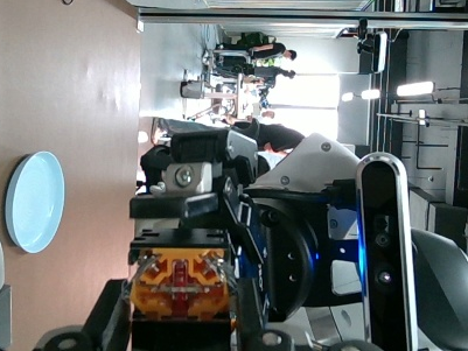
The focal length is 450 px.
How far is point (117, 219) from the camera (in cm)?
137.5
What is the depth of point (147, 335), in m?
0.139
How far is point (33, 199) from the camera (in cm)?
85.0
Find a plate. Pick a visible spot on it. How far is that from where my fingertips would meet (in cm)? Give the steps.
Where the fingertips would meet: pixel (181, 304), depth ≈ 16.4 cm
Plate: pixel (34, 206), depth ≈ 85.1 cm
Ahead = object depth - fingertip depth = 85.1 - 16.4 = 68.7 cm
Right of the fingertips ≈ -32.1 cm
Down from the fingertips ≈ 7.7 cm
Distance = √(ahead² + right² + down²) = √(68.7² + (-32.1)² + 7.7²) = 76.2 cm
